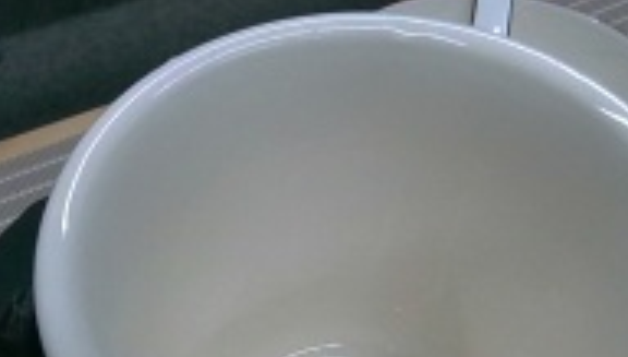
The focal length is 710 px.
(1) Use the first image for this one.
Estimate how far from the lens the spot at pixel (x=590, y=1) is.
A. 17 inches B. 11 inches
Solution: A. 17 inches
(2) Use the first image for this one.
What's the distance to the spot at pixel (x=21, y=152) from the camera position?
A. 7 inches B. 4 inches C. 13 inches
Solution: C. 13 inches
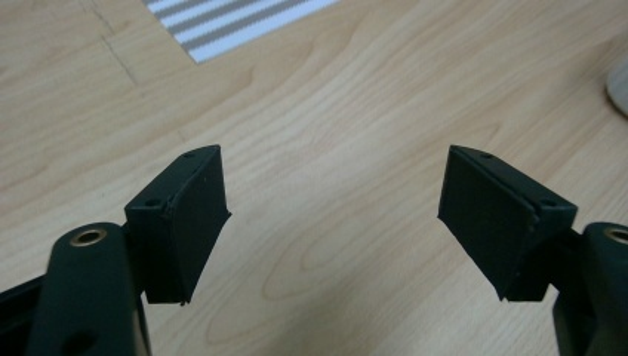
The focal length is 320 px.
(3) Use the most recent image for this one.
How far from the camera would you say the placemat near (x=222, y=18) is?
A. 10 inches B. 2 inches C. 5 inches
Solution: A. 10 inches
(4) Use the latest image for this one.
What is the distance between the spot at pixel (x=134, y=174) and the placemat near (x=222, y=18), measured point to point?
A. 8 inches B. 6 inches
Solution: B. 6 inches
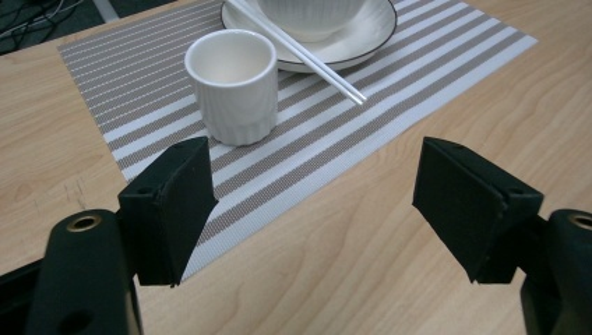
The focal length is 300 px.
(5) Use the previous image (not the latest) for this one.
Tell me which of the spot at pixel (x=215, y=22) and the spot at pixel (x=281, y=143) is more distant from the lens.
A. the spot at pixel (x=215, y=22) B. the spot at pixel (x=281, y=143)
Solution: A. the spot at pixel (x=215, y=22)
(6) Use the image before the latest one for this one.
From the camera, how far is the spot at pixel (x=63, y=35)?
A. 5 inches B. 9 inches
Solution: B. 9 inches
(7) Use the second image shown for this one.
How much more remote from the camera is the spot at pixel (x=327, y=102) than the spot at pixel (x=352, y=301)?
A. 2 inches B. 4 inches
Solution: A. 2 inches
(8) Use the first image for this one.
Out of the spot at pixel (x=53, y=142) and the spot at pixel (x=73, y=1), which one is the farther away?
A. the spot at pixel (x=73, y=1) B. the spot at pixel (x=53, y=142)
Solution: A. the spot at pixel (x=73, y=1)
